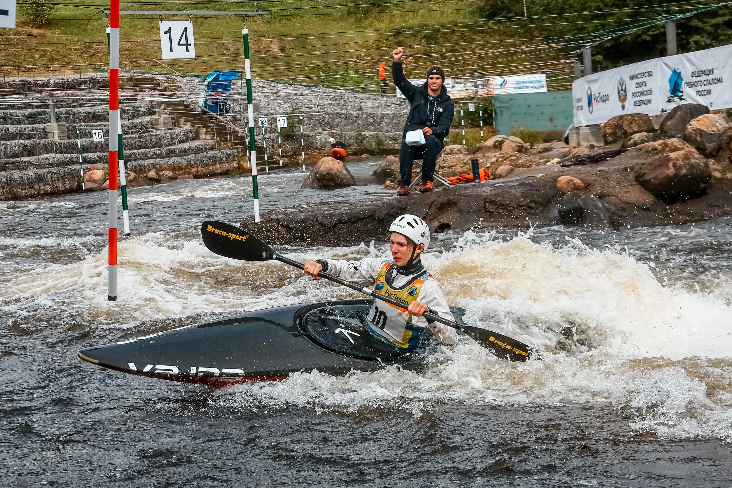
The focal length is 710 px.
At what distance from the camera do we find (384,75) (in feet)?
65.0

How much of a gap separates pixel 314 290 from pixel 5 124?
1301 cm

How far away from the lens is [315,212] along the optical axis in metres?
8.19

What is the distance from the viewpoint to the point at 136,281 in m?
6.52

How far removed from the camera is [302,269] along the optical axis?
4277mm

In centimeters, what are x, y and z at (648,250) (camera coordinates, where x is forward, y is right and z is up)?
(711, 284, -7)

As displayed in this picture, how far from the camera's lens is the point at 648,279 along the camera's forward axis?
5887 mm

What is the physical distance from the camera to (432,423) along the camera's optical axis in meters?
3.53

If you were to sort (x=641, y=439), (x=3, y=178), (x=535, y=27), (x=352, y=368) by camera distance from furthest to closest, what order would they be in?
(x=535, y=27)
(x=3, y=178)
(x=352, y=368)
(x=641, y=439)

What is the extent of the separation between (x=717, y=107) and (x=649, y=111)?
152 centimetres

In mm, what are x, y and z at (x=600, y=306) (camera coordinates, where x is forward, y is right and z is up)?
(5508, 1823, -488)

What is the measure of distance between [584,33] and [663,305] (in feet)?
73.1

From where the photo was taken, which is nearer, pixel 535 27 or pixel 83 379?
pixel 83 379

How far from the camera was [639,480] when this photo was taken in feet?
9.36

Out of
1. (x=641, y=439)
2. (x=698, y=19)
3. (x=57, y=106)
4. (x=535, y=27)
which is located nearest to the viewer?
(x=641, y=439)

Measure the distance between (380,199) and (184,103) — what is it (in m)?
13.5

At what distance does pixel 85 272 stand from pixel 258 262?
1.72m

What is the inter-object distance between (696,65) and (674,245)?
446cm

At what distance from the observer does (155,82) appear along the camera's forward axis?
2100cm

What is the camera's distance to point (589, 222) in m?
8.19

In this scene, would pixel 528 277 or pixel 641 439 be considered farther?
pixel 528 277

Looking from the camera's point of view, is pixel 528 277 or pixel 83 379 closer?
pixel 83 379

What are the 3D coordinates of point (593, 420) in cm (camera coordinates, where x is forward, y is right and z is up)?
(351, 113, -87)
